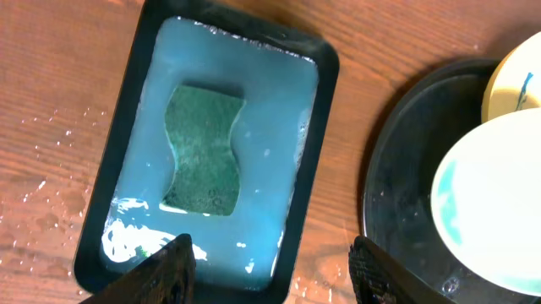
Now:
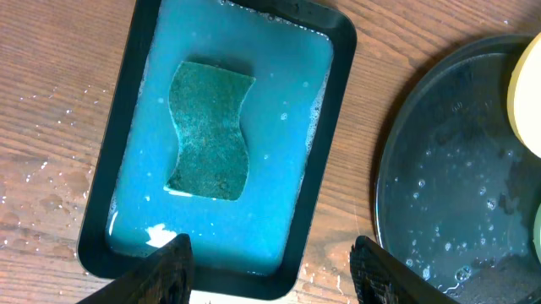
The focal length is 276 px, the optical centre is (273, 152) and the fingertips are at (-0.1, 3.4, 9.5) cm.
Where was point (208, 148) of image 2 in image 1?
[202, 167]
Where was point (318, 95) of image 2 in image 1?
[305, 116]
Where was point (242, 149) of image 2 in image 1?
[233, 167]
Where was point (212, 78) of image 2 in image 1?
[205, 100]
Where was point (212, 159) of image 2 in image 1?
[206, 176]
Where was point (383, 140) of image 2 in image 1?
[368, 156]
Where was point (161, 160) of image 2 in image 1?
[157, 178]
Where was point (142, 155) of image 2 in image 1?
[138, 174]
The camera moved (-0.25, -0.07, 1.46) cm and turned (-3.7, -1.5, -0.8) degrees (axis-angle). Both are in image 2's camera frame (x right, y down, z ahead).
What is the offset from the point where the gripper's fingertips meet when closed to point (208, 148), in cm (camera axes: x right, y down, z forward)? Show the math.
In image 1: (202, 167)
Lens distortion: small
Without the rotation = (202, 167) rotated by (3.7, 1.5, 0.8) degrees = (210, 148)
Shift in x = 210 - 208 = 2 px, too small to triangulate
Depth by eye ~ 24.5 cm
Right of the camera = (x - centre x) * depth / focal length = (208 - 273) * 24.5 / 276 = -5.8 cm
Down from the camera = (y - centre y) * depth / focal length = (148 - 152) * 24.5 / 276 = -0.4 cm
Offset = (right, down, depth) - fingertips = (-5.8, -0.4, 24.5) - (-0.1, 3.4, 9.5) = (-5.7, -3.8, 15.0) cm
If I closed now, would that point be between the fingertips? no
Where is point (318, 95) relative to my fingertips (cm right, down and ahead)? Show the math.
In image 1: (305, 116)
Lens distortion: small
Without the rotation = (305, 116) rotated by (3.7, 1.5, 0.8) degrees = (313, 98)
Shift in x = 313 - 318 = -5 px, too small to triangulate
Depth by eye ~ 28.4 cm
Right of the camera = (x - centre x) * depth / focal length = (318 - 273) * 28.4 / 276 = 4.6 cm
Down from the camera = (y - centre y) * depth / focal length = (95 - 152) * 28.4 / 276 = -5.9 cm
Offset = (right, down, depth) - fingertips = (4.6, -5.9, 28.4) - (-0.1, 3.4, 9.5) = (4.7, -9.3, 18.9) cm
If I closed now, would that point be between the fingertips? no
